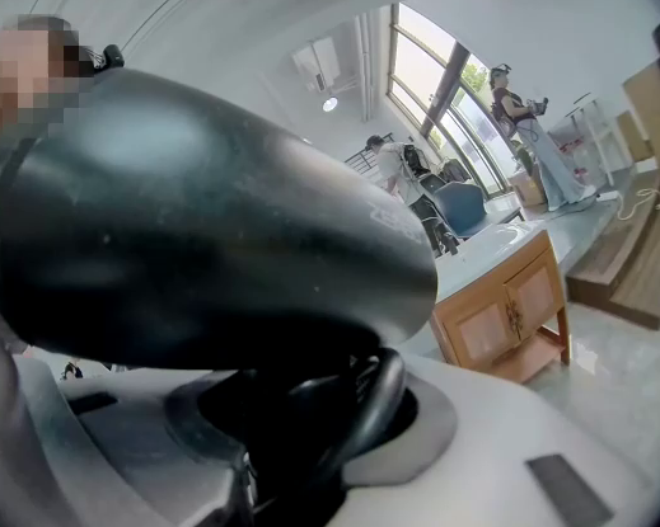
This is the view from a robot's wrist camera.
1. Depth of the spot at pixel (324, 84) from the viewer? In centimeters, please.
376.2 centimeters
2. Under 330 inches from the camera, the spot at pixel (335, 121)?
yes
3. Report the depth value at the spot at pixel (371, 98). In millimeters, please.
4859 millimeters
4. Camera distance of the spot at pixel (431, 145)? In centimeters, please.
469.3 centimeters
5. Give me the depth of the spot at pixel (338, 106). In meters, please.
5.479 meters
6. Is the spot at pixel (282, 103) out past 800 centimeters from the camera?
no
